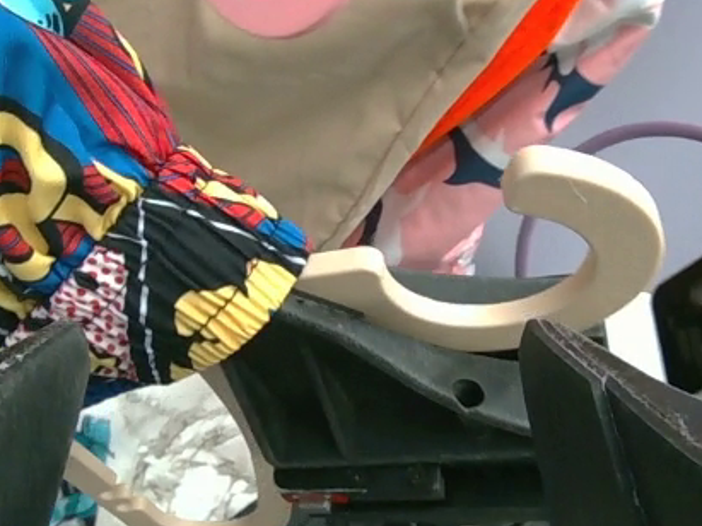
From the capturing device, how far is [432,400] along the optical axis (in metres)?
0.205

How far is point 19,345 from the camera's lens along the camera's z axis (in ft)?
0.404

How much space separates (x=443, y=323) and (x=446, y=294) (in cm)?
1.8

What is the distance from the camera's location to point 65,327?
13.7cm

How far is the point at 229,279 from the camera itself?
0.169 m

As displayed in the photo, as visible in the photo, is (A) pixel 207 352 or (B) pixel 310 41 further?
(B) pixel 310 41

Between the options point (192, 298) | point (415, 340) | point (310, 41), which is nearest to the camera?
point (192, 298)

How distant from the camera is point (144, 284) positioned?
0.166 metres

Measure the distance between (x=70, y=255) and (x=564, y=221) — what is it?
105 millimetres

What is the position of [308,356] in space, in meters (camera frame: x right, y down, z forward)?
(-0.011, 0.024, 0.193)

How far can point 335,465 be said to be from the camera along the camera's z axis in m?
0.217

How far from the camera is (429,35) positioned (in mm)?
410

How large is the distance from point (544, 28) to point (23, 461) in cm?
40.5

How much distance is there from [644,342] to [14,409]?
7.12 inches

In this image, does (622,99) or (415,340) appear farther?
(622,99)

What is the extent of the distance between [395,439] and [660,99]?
691 millimetres

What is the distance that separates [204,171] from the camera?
6.89 inches

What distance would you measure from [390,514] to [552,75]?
0.346 m

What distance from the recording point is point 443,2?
14.97 inches

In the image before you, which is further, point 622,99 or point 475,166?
point 622,99

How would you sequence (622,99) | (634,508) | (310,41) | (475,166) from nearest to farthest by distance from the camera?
(634,508), (310,41), (475,166), (622,99)

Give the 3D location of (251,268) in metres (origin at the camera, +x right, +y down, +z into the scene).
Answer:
(-0.023, 0.001, 0.172)

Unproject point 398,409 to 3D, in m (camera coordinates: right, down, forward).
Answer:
(0.013, 0.041, 0.208)
